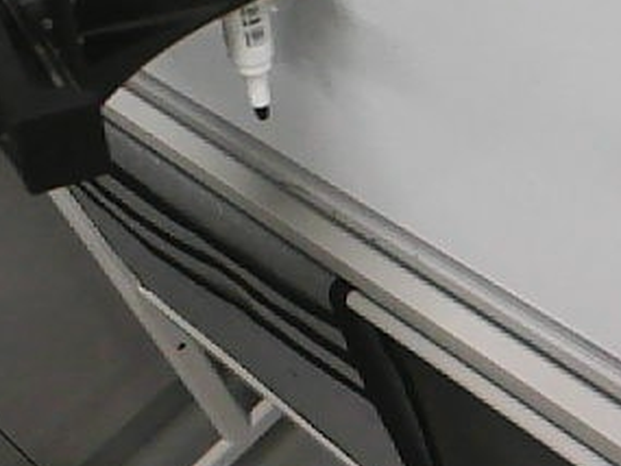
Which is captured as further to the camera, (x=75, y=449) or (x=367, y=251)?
(x=75, y=449)

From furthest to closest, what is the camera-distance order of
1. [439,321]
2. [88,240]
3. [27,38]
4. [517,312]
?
[88,240] → [439,321] → [517,312] → [27,38]

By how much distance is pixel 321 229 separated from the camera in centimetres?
51.4

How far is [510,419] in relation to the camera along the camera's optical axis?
52.7 centimetres

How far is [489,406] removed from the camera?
0.537 m

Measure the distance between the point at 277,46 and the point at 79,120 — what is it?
171 mm

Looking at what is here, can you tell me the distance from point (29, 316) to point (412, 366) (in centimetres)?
66.1

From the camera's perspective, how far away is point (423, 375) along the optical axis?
0.593 meters

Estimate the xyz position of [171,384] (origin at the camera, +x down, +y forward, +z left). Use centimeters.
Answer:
(19.1, 136.0, 17.4)

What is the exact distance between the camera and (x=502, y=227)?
0.357 metres

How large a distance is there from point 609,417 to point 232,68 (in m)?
0.208

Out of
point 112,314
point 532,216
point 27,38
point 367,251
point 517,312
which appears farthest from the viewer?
point 112,314

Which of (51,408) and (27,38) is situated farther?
(51,408)

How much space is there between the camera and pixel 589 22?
0.254 m

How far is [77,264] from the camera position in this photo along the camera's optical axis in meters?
1.160

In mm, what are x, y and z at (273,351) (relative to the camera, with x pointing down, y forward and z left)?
(85, 762, 26)

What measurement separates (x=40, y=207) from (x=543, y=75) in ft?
2.848

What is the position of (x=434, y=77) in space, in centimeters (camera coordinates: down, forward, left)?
(-4.8, 32.5, -3.8)

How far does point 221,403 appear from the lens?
4.257 feet

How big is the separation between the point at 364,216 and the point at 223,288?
0.296m

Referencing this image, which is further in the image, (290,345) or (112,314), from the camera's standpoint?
(112,314)

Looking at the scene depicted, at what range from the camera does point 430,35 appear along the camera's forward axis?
0.311m

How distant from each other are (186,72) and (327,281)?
136 millimetres
